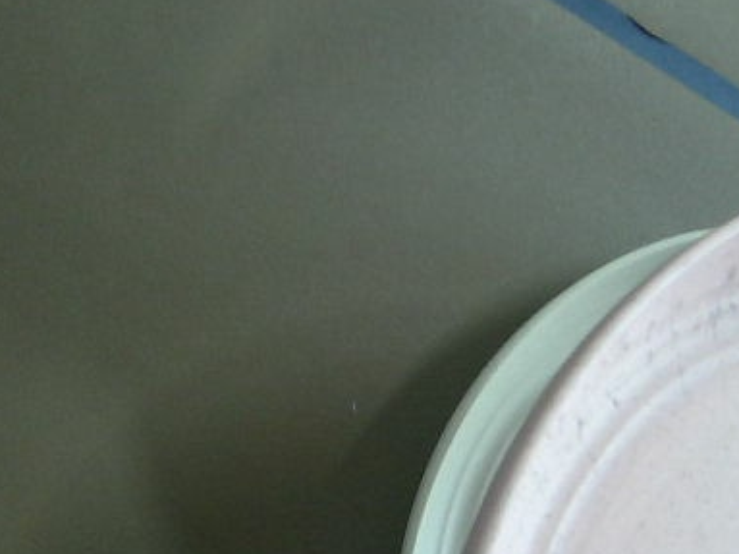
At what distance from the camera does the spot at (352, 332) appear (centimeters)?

It's roughly 25.9 cm from the lens.

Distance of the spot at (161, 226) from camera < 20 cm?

No.

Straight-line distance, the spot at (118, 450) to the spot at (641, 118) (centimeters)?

Around 19.0 cm.

